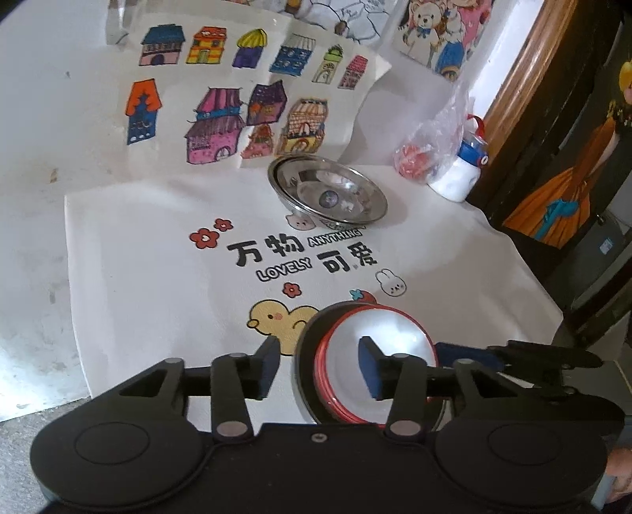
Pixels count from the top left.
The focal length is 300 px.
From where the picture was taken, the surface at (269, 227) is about 338 mm away.
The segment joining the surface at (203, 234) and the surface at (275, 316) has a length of 119 mm.
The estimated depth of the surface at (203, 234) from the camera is 295 mm.
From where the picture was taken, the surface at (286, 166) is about 395 mm away.
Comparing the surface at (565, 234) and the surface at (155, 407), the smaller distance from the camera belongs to the surface at (155, 407).
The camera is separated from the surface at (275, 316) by 262 mm.
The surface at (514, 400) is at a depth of 61 mm.
